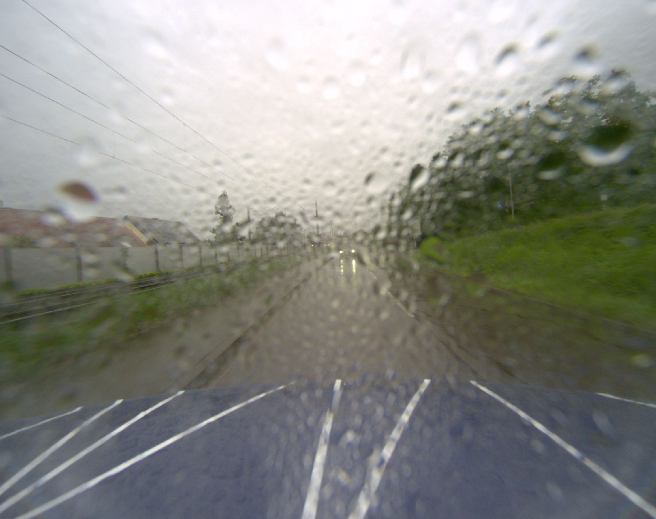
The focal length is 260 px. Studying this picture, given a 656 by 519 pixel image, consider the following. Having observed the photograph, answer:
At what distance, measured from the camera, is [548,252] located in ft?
29.0

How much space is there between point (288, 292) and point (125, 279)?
461 inches

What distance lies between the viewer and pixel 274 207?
35.6 metres

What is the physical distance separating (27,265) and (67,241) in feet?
66.4

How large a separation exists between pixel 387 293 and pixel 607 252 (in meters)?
6.15

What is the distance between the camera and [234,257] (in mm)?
29200

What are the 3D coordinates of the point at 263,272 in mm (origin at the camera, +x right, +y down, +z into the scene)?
(-2964, 567, 12373)

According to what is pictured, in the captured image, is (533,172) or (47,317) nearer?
(47,317)

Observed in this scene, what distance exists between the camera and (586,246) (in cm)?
795

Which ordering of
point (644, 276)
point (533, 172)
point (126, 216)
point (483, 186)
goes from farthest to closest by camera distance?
point (126, 216), point (483, 186), point (533, 172), point (644, 276)

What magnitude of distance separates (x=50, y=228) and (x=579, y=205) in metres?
44.1

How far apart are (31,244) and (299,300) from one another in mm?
20945

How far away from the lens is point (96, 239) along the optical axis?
29152 millimetres

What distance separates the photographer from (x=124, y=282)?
15.0 meters

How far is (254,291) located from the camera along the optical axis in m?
9.56

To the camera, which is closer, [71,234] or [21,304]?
[21,304]

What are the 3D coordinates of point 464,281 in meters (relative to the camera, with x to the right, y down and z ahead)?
(5.07, 0.79, 9.51)

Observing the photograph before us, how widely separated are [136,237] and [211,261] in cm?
1730

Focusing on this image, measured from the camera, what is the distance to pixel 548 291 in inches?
242

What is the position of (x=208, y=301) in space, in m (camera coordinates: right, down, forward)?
(-3.13, 1.09, 7.12)

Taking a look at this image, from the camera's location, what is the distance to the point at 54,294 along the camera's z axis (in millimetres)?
11532

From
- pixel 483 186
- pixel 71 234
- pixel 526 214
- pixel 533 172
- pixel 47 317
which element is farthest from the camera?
pixel 71 234

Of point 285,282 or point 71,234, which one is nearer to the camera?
point 285,282
